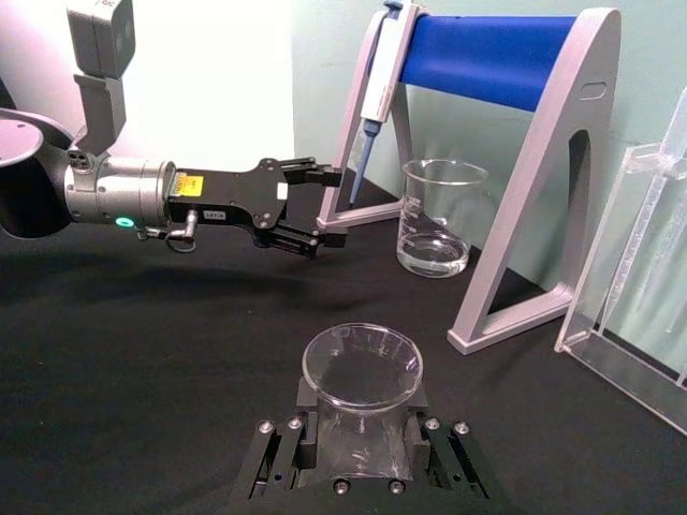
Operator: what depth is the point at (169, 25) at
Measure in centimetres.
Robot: 88.2cm
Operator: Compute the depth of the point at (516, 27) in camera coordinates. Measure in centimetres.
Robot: 33.9cm
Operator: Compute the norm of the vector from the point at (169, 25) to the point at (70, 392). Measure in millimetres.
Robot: 829mm
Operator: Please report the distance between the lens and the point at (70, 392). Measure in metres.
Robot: 0.325m
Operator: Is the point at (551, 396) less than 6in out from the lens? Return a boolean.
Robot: false
